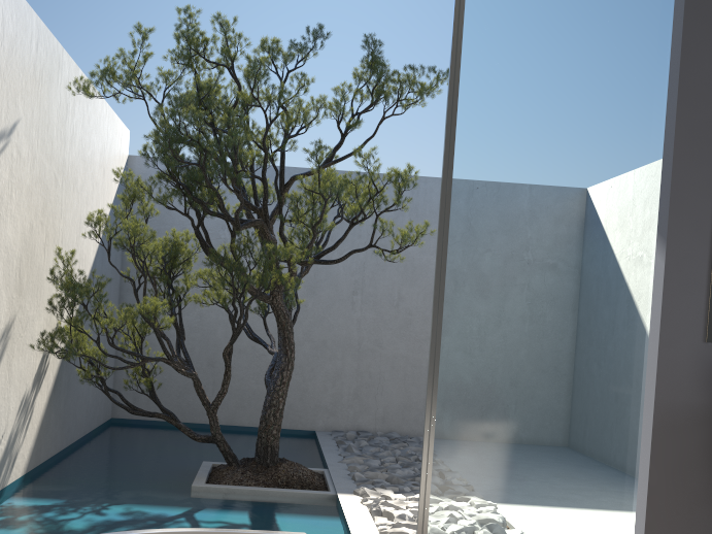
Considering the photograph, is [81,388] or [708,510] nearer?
[708,510]

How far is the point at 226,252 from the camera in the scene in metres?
6.11

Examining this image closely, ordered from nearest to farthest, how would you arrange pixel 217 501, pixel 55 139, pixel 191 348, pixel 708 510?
pixel 708 510 → pixel 217 501 → pixel 55 139 → pixel 191 348

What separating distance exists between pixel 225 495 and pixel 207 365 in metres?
3.48

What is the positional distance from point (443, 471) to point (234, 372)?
5.97 meters

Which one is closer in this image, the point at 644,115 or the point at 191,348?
the point at 644,115

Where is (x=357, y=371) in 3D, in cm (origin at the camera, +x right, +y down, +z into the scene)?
(1, 111, 959)

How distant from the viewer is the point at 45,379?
6.47 metres

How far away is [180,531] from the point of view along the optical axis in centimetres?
197

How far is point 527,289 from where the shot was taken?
381 centimetres

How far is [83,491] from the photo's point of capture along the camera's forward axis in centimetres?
585

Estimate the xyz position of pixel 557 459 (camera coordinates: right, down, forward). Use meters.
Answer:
(0.84, 0.80, 3.79)

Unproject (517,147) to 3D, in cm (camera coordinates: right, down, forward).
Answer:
(66, -48, 384)

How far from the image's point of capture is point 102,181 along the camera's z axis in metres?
8.19

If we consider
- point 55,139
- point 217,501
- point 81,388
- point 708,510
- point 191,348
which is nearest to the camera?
point 708,510

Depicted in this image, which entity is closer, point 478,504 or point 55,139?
point 478,504

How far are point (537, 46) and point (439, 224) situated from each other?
0.83 m

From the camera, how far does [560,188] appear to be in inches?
151

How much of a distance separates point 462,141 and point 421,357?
19.8 ft

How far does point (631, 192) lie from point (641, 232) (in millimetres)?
171

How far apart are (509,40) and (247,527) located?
10.1 ft

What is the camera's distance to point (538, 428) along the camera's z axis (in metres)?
3.79

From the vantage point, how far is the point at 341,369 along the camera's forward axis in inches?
377
